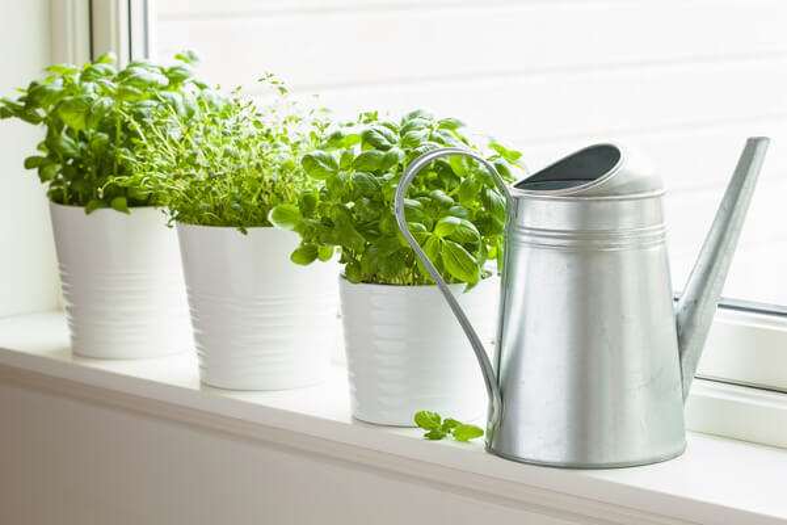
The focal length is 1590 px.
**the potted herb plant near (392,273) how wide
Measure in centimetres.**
17.4

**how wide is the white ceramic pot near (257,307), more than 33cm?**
No.

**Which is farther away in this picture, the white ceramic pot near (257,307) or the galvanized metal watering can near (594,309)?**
white ceramic pot

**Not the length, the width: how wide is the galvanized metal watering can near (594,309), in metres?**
0.250

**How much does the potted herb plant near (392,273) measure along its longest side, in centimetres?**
25.3

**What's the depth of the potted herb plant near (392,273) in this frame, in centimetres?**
130.2

